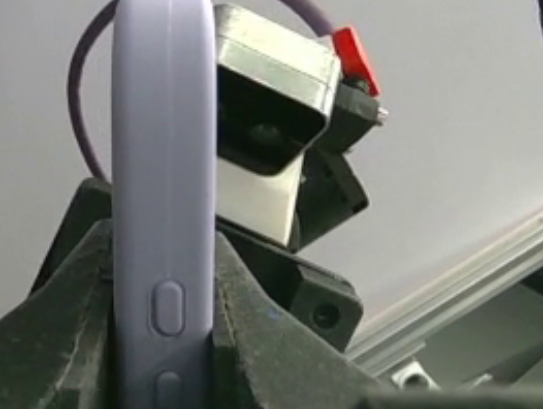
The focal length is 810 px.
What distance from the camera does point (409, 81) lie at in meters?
0.84

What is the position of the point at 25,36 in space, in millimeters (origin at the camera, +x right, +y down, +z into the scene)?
(-217, -149, 689)

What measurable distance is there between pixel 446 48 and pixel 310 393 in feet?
2.66

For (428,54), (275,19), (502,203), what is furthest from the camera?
(502,203)

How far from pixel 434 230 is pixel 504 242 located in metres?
0.09

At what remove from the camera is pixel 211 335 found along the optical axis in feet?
0.32

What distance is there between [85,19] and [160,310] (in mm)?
652

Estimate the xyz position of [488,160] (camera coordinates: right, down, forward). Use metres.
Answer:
(0.236, -0.050, 0.923)

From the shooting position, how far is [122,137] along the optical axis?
0.09m

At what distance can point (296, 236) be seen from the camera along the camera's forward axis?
319mm

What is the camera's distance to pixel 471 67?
2.848ft

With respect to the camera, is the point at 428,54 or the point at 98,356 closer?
the point at 98,356

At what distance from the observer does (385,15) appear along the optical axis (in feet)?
2.64

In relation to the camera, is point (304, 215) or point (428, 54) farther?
point (428, 54)

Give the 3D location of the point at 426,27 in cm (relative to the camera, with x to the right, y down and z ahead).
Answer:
(15.4, -17.9, 82.9)

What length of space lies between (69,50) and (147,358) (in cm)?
65.3

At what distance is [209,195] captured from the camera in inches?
3.73

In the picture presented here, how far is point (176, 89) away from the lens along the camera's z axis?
93 mm

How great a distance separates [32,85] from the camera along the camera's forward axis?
2.311 ft

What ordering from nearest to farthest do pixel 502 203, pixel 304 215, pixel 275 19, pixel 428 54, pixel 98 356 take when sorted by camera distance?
pixel 98 356 < pixel 304 215 < pixel 275 19 < pixel 428 54 < pixel 502 203

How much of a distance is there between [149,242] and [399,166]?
800 millimetres

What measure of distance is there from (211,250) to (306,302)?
0.469ft
